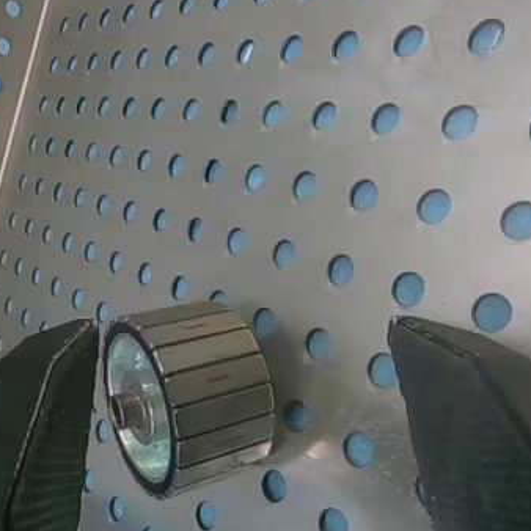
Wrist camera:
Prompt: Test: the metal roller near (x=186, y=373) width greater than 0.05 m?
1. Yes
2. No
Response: 2

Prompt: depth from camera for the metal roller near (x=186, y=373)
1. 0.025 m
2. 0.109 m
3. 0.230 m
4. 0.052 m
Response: 2

